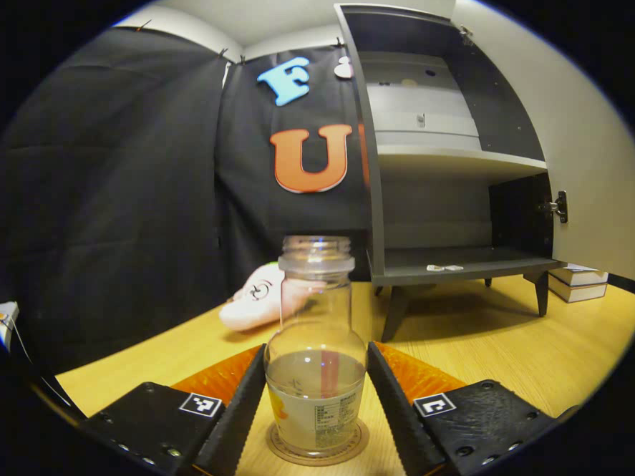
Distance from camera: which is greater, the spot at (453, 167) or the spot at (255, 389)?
the spot at (453, 167)
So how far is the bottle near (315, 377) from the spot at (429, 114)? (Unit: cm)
49.8 centimeters
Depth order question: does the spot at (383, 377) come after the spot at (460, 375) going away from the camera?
nope
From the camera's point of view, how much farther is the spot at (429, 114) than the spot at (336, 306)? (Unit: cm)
25.1 centimeters
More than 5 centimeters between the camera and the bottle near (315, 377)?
yep
